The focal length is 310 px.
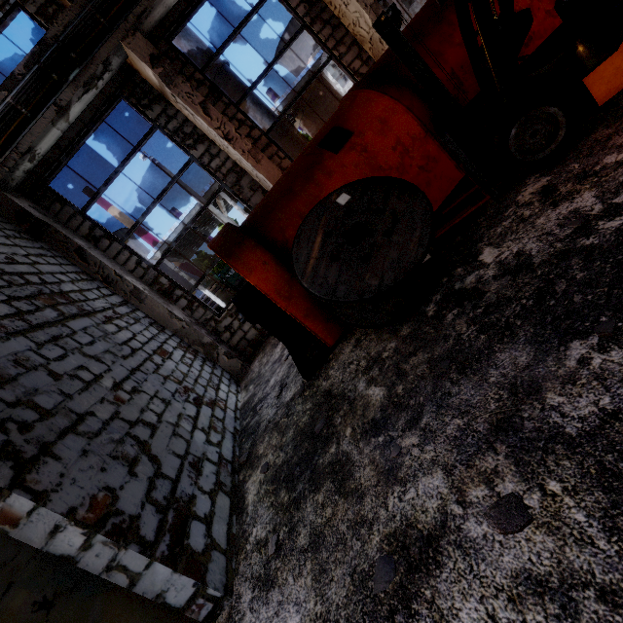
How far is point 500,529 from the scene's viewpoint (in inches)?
57.2

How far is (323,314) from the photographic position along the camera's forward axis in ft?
14.0

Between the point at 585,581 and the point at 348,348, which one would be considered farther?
the point at 348,348

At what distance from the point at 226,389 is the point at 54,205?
5.99 metres

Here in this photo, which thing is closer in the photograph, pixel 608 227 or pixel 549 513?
pixel 549 513

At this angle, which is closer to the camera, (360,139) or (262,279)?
(262,279)

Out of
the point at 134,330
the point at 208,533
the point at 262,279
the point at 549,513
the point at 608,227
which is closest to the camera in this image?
the point at 549,513

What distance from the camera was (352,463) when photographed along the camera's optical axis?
2.73 metres

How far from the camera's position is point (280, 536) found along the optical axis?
2807 mm

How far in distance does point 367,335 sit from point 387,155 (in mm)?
2553

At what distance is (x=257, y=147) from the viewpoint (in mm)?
8133

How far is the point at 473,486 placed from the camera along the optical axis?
171 centimetres

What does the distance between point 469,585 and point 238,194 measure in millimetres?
8452

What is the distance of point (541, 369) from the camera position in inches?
73.0

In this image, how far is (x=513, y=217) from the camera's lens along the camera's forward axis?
314 centimetres

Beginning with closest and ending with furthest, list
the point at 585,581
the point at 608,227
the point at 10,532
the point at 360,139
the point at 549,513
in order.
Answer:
the point at 585,581, the point at 549,513, the point at 608,227, the point at 10,532, the point at 360,139

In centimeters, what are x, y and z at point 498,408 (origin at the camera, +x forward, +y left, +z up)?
(190, -114, -59)

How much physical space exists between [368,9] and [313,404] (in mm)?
9259

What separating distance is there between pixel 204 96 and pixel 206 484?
852 cm

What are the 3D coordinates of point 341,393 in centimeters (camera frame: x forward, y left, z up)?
(363, -35, -96)

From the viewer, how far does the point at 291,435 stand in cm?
386

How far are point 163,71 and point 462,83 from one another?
6.03m

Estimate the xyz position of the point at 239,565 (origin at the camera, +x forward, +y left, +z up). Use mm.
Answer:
(2971, 682, -2418)
